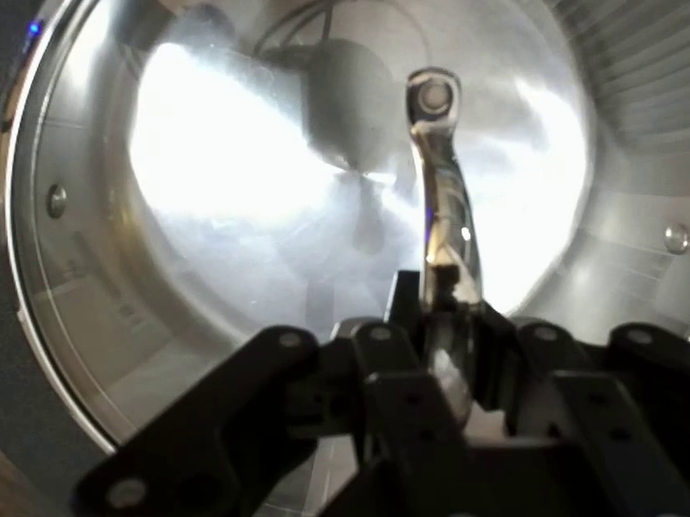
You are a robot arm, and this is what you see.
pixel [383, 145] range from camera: 30.4 centimeters
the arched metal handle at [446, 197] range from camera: 15.8 centimeters
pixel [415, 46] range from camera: 28.4 centimeters
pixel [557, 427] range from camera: 10.5 centimeters
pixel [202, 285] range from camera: 31.4 centimeters
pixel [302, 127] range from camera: 29.9 centimeters
